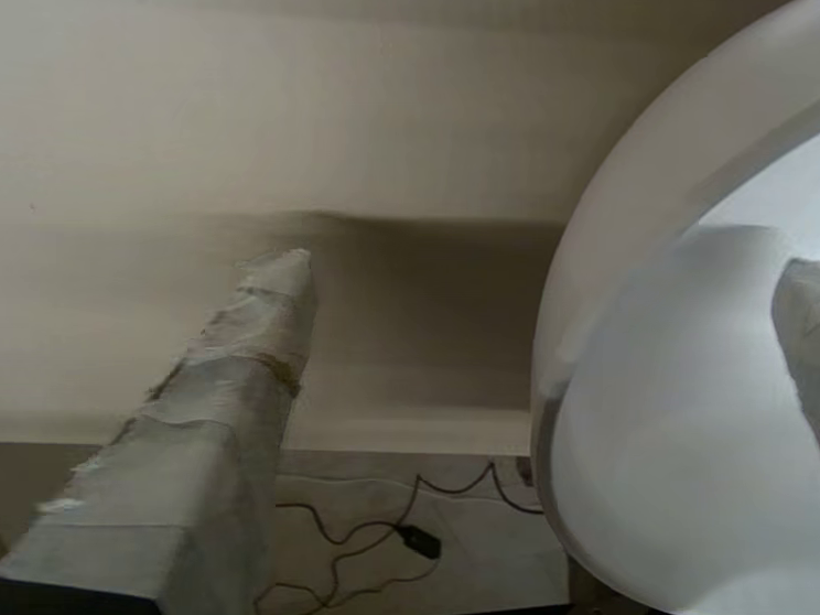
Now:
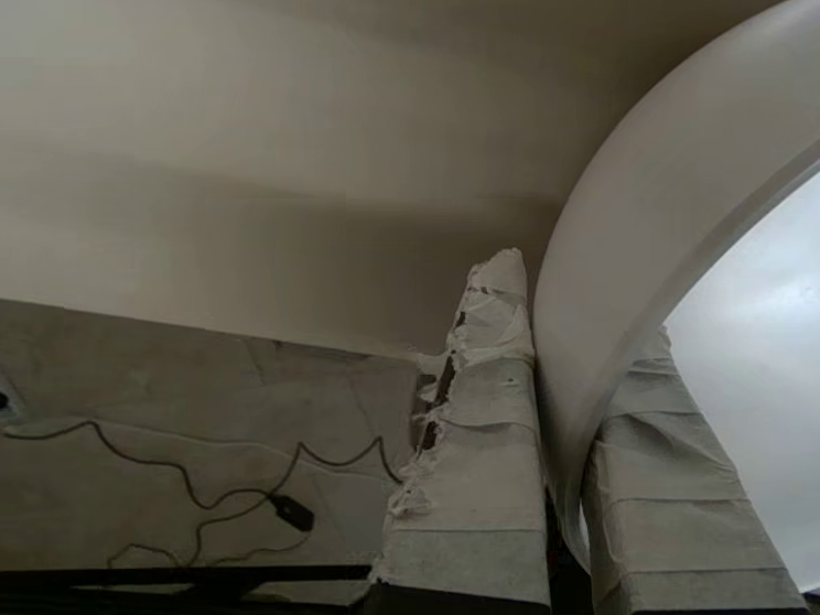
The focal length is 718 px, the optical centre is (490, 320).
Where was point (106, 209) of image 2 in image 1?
[150, 361]
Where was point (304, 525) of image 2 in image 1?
[432, 552]
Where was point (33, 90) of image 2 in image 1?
[68, 275]
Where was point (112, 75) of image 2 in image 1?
[131, 252]
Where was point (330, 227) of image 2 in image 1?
[354, 349]
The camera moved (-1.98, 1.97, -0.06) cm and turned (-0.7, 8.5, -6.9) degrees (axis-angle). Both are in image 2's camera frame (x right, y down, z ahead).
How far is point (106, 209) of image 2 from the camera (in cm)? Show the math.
Match in image 1: (150, 361)
Lens distortion: small
Without the rotation = (150, 361) rotated by (0.7, -8.5, 6.9) degrees = (7, 304)
Shift in x = 7 − 106 = -99 px
Pixels from centre = 7 − 490 = -483 px
Depth = (focal length × move right − pixels from centre × move ahead) / shift = (718 × (-1.98) − (-483) × (-0.06)) / (-99) = (-1421.64 − 28.98) / (-99) = -1450.62 / (-99) = 14.7 cm
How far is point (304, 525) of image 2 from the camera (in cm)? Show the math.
Match in image 1: (432, 552)
Lens distortion: small
Without the rotation = (432, 552) rotated by (0.7, -8.5, 6.9) degrees = (295, 533)
Shift in x = 295 − 304 = -9 px, too small to triangulate
Depth by eye ≈ 173.9 cm
